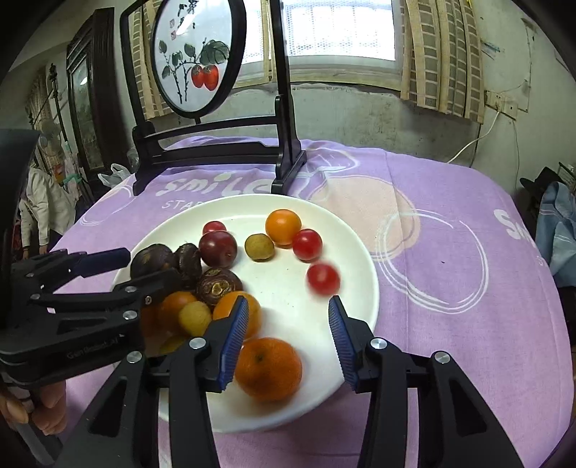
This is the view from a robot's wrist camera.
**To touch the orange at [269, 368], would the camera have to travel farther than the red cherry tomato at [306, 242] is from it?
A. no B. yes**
A

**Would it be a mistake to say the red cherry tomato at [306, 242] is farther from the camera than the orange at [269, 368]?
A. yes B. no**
B

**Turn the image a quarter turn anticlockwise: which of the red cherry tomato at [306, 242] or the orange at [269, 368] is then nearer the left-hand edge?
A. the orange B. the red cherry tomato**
B

